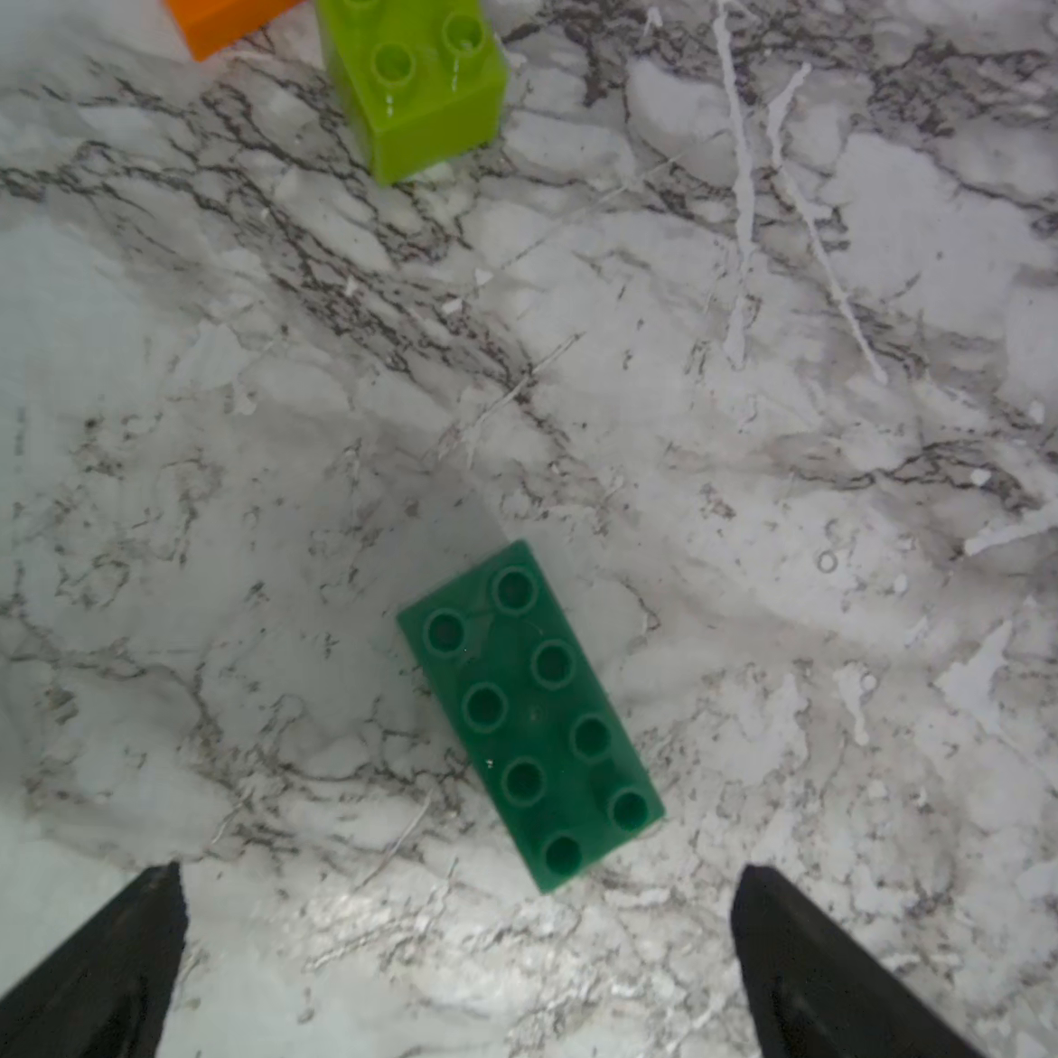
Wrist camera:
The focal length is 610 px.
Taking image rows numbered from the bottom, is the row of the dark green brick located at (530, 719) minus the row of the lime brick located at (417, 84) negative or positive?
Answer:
negative
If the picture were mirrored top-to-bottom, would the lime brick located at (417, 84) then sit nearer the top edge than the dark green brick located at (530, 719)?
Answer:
no
